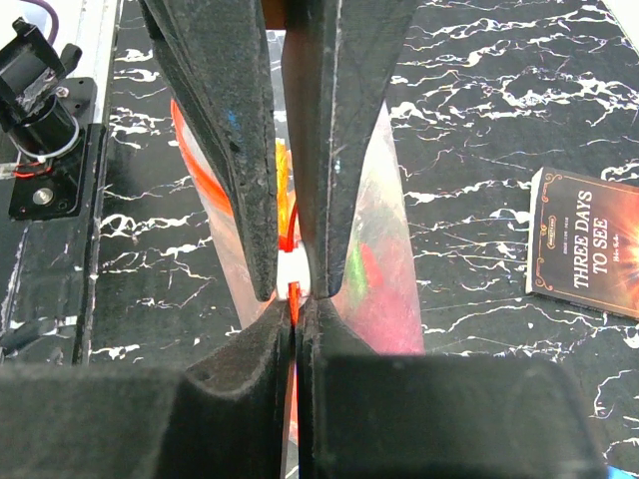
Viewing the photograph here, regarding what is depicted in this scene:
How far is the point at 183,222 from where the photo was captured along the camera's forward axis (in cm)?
45.3

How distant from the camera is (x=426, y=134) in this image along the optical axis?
0.51 metres

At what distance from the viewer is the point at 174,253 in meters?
0.44

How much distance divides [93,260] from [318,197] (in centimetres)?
40.3

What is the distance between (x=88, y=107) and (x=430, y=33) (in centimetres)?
45.3

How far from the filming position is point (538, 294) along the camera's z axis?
419 millimetres

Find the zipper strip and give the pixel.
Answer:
[293, 291]

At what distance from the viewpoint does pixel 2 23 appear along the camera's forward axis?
0.36m

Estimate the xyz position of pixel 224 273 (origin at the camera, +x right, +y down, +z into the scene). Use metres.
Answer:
(-0.093, 0.034, 0.425)

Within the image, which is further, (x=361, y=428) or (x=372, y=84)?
(x=372, y=84)

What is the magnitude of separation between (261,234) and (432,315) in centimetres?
34.4

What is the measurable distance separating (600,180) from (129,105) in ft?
1.79

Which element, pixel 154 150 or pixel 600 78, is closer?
pixel 154 150

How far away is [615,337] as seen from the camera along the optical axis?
0.41 metres

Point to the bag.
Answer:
(378, 215)

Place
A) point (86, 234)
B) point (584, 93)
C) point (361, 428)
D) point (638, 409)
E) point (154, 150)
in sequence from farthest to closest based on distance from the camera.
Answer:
1. point (584, 93)
2. point (154, 150)
3. point (86, 234)
4. point (638, 409)
5. point (361, 428)

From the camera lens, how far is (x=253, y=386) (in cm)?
6.3

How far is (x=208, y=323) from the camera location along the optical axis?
0.40m

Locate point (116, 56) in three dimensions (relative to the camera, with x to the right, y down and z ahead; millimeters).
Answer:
(-265, -238, 563)
